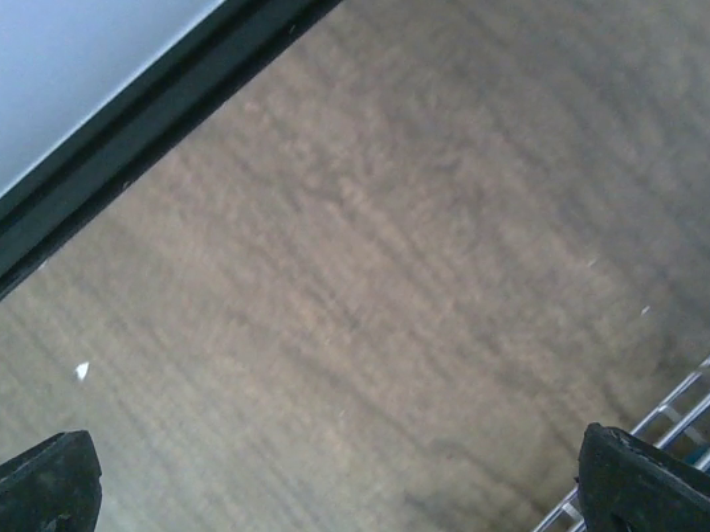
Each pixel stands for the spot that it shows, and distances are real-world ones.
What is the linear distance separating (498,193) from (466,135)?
0.033m

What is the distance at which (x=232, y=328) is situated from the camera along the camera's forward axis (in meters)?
0.249

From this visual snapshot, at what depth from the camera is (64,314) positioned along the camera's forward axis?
0.808 feet

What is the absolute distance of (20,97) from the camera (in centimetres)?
25.1

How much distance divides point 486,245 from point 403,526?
0.141 m

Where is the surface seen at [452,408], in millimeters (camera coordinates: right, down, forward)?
(47, 68, 250)

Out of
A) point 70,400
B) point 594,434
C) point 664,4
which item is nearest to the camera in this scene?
point 594,434

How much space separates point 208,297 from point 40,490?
0.177 metres

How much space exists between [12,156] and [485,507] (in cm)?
30.8

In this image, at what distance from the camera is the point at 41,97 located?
0.261 meters

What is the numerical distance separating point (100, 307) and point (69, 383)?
0.039 metres

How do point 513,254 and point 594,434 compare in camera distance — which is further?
point 513,254

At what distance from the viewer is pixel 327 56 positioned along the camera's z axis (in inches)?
10.15

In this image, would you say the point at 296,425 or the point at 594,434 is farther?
the point at 296,425

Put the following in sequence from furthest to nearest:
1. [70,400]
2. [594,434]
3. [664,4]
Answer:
1. [664,4]
2. [70,400]
3. [594,434]

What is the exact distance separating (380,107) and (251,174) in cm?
7.2

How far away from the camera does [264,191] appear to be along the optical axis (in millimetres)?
253

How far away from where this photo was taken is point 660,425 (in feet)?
0.828

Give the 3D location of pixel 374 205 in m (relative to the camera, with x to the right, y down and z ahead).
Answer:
(0.009, -0.029, 0.254)

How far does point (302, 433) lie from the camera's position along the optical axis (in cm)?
24.7

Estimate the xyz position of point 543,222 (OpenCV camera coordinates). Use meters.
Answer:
(0.092, -0.021, 0.257)

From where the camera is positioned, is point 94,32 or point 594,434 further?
point 94,32

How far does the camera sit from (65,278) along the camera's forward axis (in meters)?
0.247
